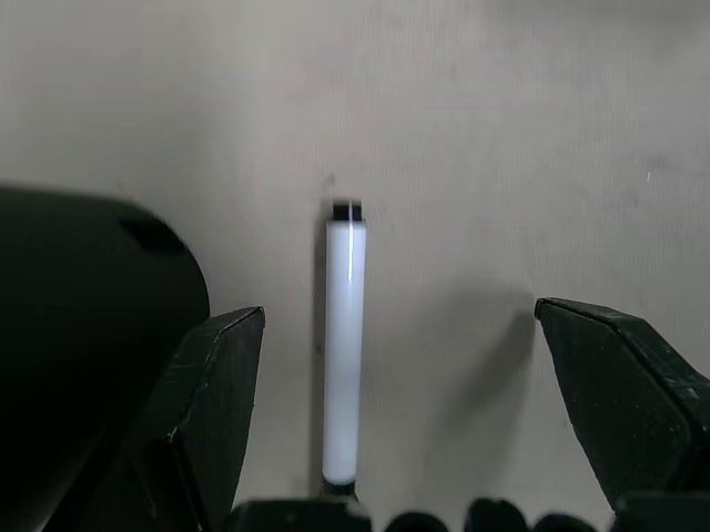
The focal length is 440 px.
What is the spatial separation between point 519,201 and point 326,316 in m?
0.055

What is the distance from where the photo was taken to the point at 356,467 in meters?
0.118

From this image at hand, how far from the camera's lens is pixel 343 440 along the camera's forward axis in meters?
0.114

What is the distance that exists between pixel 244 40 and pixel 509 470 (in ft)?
0.423

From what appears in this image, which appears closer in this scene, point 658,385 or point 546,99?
point 658,385

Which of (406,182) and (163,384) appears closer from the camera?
(163,384)

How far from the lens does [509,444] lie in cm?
11.3

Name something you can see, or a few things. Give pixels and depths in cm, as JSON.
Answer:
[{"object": "white marker", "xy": [343, 355], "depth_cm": 11.1}]

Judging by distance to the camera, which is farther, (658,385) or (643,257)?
(643,257)

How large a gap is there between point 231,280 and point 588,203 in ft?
0.296

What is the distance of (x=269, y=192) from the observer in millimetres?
110

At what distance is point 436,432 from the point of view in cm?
11.5

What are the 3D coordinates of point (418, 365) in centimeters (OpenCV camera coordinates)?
(1.6, 2.5, 11.2)

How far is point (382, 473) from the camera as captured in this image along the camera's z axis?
11.8 centimetres

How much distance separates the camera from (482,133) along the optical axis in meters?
0.103

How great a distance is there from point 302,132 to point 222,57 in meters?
0.027

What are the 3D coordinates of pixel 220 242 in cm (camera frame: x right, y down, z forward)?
(-3.5, -0.7, 11.3)

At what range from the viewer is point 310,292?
112 mm
